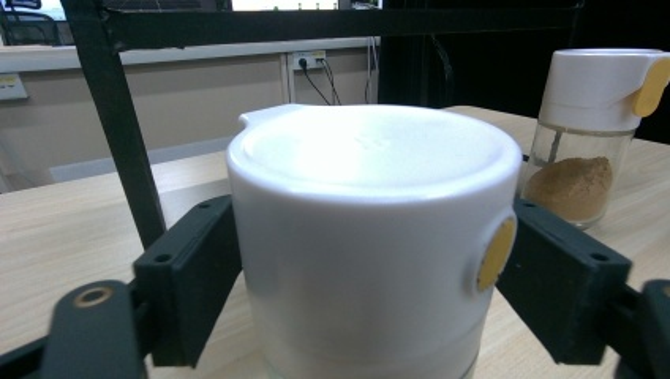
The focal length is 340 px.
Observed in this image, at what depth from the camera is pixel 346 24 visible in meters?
0.17

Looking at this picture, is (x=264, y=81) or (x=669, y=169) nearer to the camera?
(x=669, y=169)

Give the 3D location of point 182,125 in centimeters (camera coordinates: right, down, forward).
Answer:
(-58.0, -24.8, 130.5)

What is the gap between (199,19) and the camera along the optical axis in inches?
5.37

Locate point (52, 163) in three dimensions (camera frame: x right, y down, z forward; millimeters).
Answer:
(-940, -91, 1135)

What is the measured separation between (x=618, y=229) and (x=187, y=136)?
136.2 cm

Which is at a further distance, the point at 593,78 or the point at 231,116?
the point at 231,116

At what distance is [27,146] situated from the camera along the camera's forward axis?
1082 millimetres

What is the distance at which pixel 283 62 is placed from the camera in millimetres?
1404

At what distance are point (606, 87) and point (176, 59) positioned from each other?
1296 millimetres

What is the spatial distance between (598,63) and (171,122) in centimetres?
134.5

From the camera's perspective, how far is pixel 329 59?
1.53 meters

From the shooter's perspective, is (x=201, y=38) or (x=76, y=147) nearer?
(x=201, y=38)

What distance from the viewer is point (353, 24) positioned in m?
0.17

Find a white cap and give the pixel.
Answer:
(372,237)

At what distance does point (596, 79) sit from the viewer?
17.7cm

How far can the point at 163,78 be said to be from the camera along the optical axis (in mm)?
1207

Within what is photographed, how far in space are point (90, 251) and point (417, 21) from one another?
0.782ft
